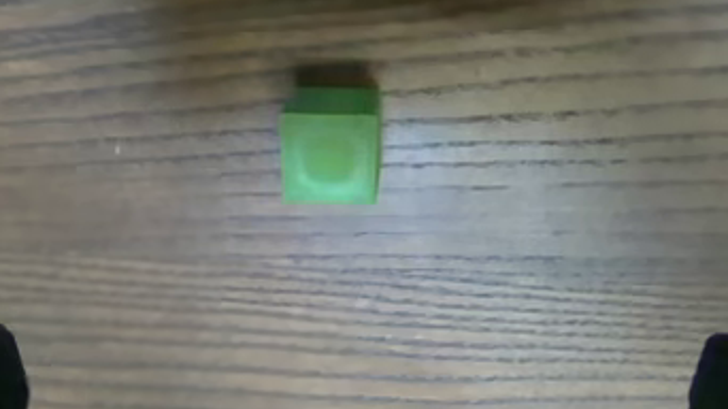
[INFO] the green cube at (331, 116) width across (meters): 0.026
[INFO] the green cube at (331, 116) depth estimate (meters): 0.181
